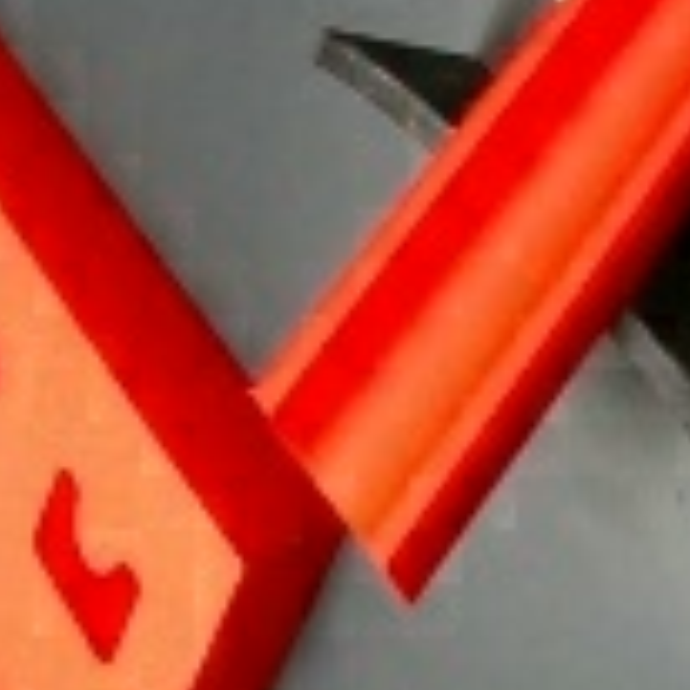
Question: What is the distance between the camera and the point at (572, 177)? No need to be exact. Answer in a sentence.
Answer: The distance between the lens and the point at (572, 177) is 21 cm.

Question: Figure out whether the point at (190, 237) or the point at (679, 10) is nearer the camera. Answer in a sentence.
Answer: The nearer to the camera, of the point at (679, 10) and the point at (190, 237), is the point at (679, 10).

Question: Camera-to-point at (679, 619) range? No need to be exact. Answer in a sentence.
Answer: Looking through the camera, the point at (679, 619) is about 27 cm away.

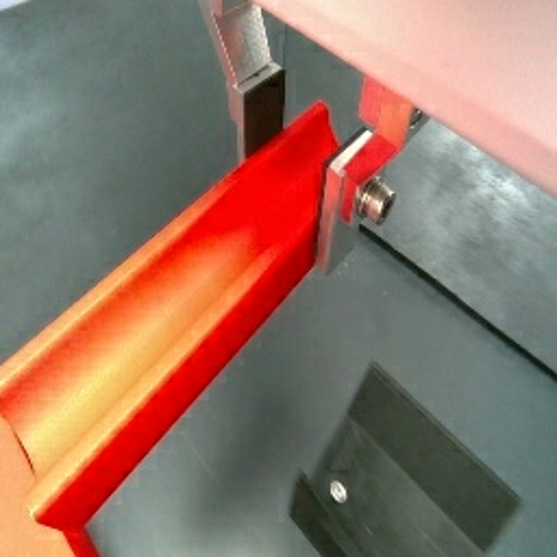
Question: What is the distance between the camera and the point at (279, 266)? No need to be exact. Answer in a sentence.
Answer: The distance between the lens and the point at (279, 266) is 12 cm.

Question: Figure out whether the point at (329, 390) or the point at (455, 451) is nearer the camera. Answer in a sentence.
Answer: The nearer to the camera, of the point at (455, 451) and the point at (329, 390), is the point at (455, 451).

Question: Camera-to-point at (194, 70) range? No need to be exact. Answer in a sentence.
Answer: Looking through the camera, the point at (194, 70) is about 36 cm away.

